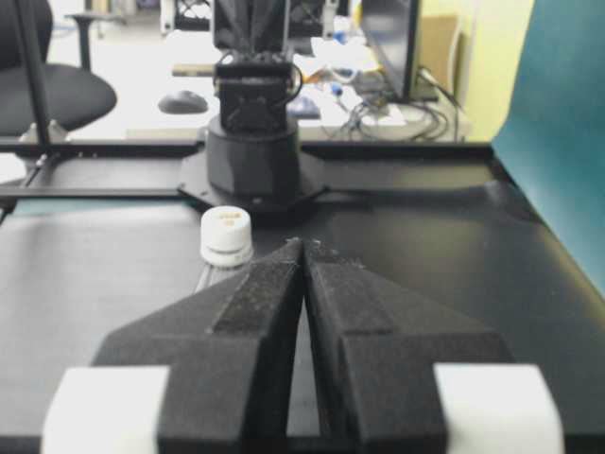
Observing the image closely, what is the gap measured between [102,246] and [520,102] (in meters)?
0.61

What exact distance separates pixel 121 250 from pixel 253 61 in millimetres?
265

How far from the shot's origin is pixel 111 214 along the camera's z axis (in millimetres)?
793

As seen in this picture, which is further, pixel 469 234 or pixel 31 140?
pixel 31 140

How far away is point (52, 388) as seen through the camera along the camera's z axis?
52.5cm

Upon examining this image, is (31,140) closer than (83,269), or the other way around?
(83,269)

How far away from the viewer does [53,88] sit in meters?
1.78

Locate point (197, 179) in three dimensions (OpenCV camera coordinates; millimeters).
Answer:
(-136, -76, 821)

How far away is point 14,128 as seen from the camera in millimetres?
1459

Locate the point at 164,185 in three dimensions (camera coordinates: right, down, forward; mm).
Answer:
(-189, -71, 861)

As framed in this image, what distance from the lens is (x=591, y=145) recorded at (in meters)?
0.70

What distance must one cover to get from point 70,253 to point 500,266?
19.50 inches

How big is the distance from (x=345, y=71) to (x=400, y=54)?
25.9 centimetres

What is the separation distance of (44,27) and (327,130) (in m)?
1.10

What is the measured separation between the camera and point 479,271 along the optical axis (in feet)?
2.27

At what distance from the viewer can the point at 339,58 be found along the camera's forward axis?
148.6 centimetres

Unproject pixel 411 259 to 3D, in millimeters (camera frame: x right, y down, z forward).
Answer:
(131, 27, 712)

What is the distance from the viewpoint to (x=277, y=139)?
2.384 feet

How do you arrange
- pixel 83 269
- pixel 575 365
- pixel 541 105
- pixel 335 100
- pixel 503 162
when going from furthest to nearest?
pixel 335 100 > pixel 503 162 > pixel 541 105 > pixel 83 269 > pixel 575 365

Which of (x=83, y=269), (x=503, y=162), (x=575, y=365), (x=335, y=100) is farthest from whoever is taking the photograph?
(x=335, y=100)

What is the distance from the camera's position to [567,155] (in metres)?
0.75

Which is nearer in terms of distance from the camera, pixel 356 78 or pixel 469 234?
pixel 469 234

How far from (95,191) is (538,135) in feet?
1.99
